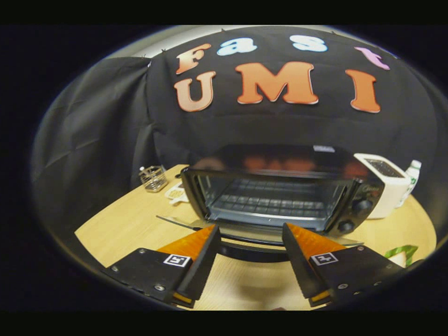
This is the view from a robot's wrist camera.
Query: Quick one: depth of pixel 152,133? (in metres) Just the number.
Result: 1.044
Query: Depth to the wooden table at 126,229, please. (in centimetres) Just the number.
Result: 37.2
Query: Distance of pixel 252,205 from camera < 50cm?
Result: Yes
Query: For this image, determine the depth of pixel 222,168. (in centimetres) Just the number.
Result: 26.9
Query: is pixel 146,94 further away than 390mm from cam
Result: Yes
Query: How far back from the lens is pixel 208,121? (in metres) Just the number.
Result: 0.789
